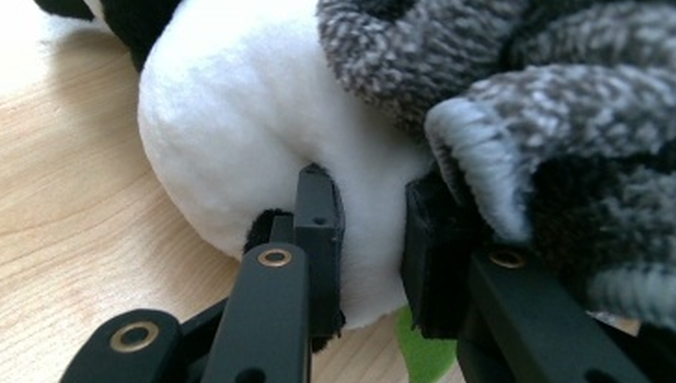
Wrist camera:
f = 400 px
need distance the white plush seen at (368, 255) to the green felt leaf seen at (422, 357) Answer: They're about 8.9 cm apart.
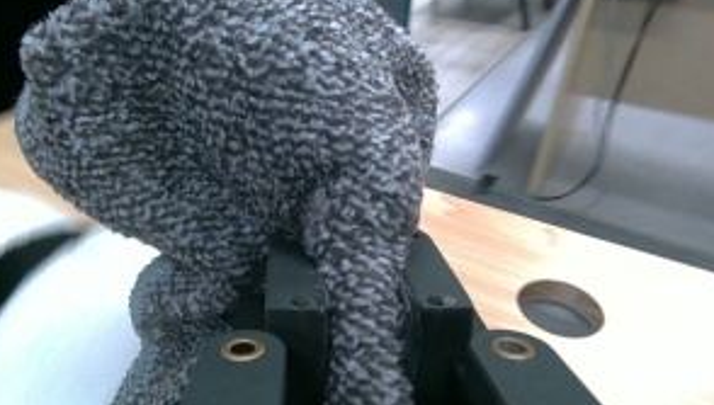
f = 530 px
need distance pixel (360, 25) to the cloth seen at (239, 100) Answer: They're about 2.5 cm apart.
